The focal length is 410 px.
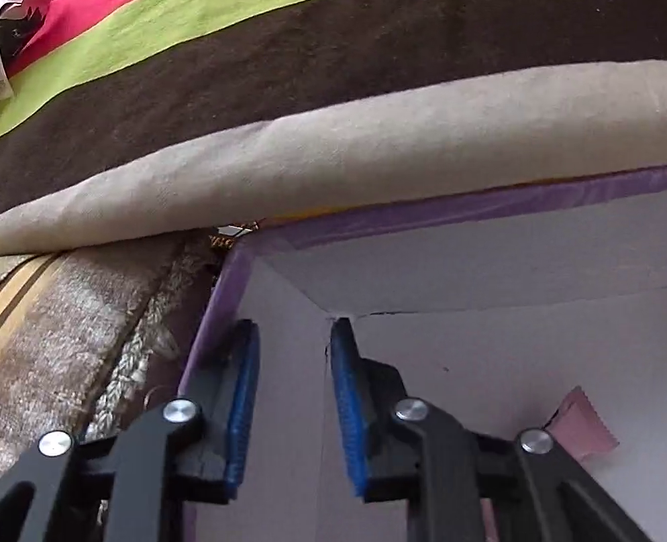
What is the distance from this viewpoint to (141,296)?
0.109 meters

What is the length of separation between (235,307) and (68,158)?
2.79 inches

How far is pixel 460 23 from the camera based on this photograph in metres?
0.090

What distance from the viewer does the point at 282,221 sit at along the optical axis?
10.6 cm

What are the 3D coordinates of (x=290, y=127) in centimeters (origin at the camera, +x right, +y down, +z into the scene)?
(-1.0, -3.3, 9.0)

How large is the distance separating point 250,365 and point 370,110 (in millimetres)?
65

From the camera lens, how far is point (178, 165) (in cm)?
9.3

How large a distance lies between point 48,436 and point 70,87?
0.401ft

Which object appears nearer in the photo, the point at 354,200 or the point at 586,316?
the point at 354,200

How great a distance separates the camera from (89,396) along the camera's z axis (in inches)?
3.44

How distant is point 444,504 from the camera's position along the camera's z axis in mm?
58

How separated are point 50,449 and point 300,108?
92 millimetres

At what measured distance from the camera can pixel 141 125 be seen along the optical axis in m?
0.101

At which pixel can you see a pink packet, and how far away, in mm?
(588,424), 152 mm

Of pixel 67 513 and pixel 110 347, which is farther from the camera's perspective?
pixel 110 347

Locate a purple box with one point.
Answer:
[498, 206]

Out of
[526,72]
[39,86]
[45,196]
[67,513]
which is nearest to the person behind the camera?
[67,513]

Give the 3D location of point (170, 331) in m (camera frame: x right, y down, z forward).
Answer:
(-0.045, 0.018, 0.110)

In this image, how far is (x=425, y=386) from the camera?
0.623 ft
